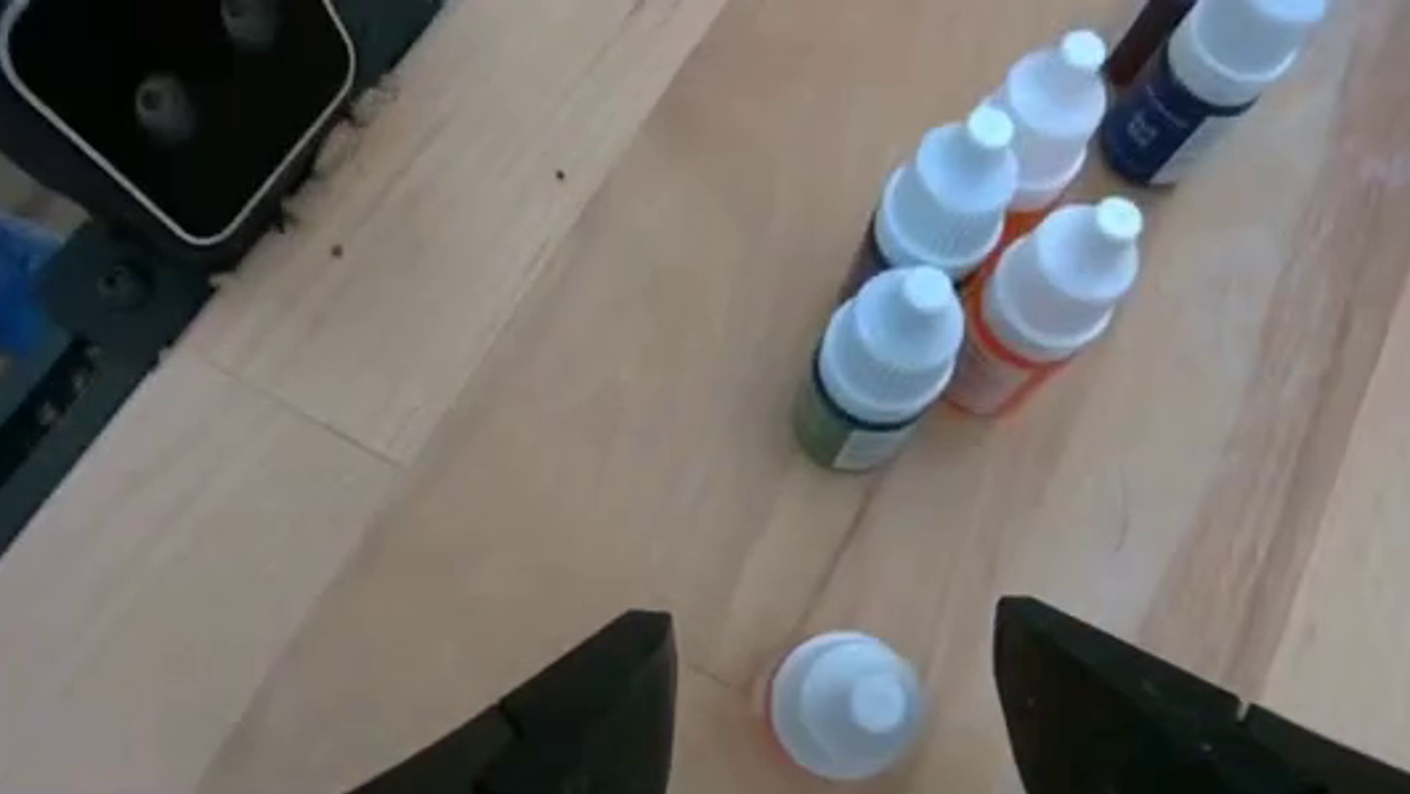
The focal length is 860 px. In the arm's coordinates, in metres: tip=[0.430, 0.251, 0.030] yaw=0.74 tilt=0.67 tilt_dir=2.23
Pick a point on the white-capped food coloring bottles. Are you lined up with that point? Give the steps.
White-capped food coloring bottles: pixel (949, 293)
Spot straight below the gripper: (837, 628)
Offset right in the image ≈ 0.012 m
Offset up in the image ≈ 0.037 m
Image right, in the arm's axes = (cos(yaw), sin(yaw)) = (cos(0.74), sin(0.74)) = (0.738, 0.674)
Image up, in the arm's axes = (-sin(yaw), cos(yaw)) = (-0.674, 0.738)
Move = offset right · image right + offset up · image up = 0.012 · (0.738, 0.674) + 0.037 · (-0.674, 0.738) = (-0.016, 0.035) m
Target = tip + move = (0.430, 0.251) + (-0.016, 0.035) = (0.414, 0.286) m
Length of the move = √((-0.016)² + 0.035²) = 0.038 m
Lined up (within 0.02 m)? 0.038 ≥ 0.02, so no
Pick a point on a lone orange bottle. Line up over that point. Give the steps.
Lone orange bottle: pixel (837, 705)
Spot straight below the gripper: (837, 628)
Offset right in the image ≈ -0.002 m
Offset up in the image ≈ -0.011 m
Image right, in the arm's axes = (cos(yaw), sin(yaw)) = (cos(0.74), sin(0.74)) = (0.738, 0.674)
Image up, in the arm's axes = (-sin(yaw), cos(yaw)) = (-0.674, 0.738)
Move = offset right · image right + offset up · image up = -0.002 · (0.738, 0.674) + (-0.011) · (-0.674, 0.738) = (0.006, -0.009) m
Target = tip + move = (0.430, 0.251) + (0.006, -0.009) = (0.436, 0.242) m
Length of the move = √(0.006² + (-0.009)²) = 0.011 m
Lined up before the move (within 0.02 m)? 0.011 < 0.02, so yes
